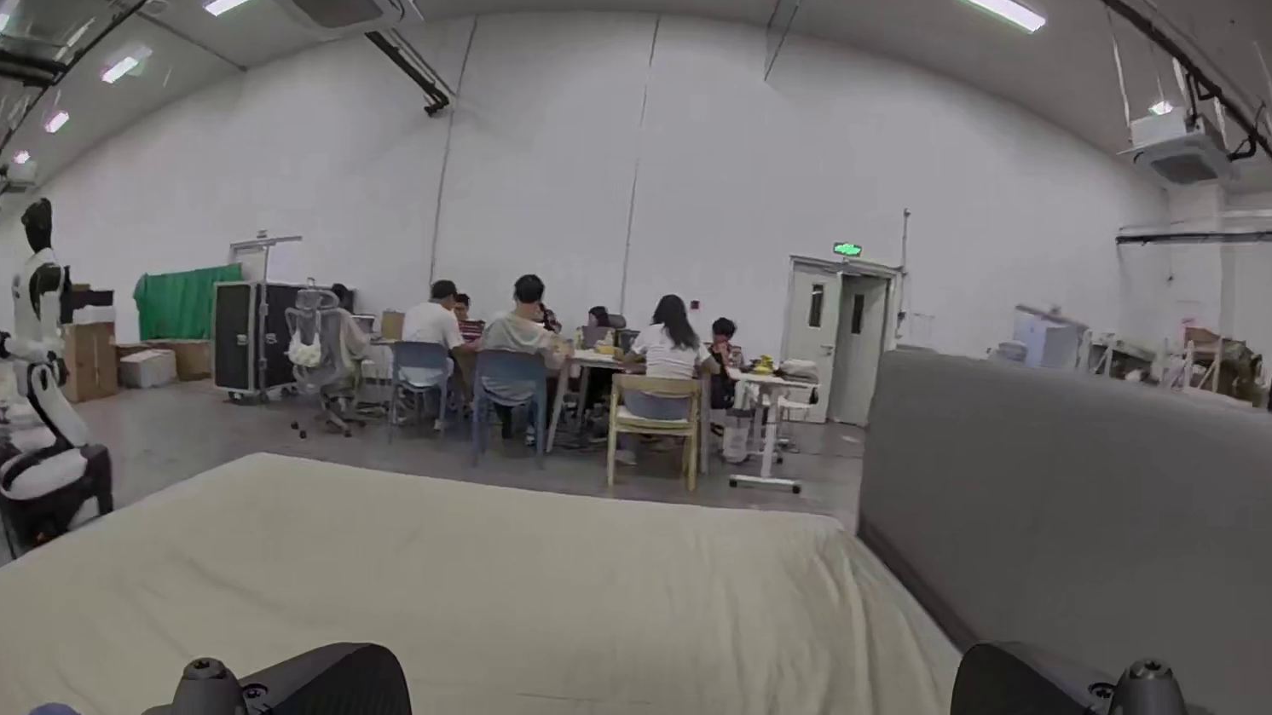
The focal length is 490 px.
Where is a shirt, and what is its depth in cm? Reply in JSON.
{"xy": [665, 360], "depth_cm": 294.7}
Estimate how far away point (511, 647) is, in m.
0.665
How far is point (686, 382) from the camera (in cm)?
288.7
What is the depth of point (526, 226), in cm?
557.2
